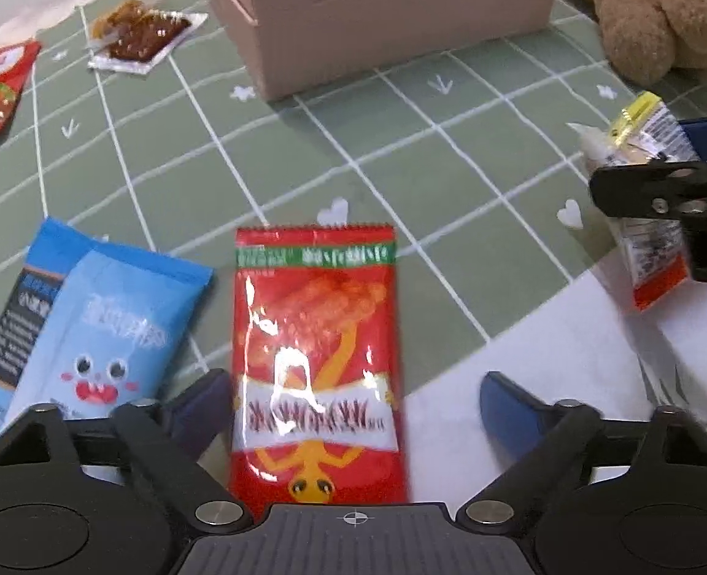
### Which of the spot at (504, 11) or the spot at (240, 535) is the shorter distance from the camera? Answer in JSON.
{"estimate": "spot at (240, 535)"}

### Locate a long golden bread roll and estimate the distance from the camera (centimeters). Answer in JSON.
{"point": null, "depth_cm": null}

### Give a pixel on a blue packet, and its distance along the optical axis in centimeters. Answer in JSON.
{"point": [94, 317], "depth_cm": 15.7}

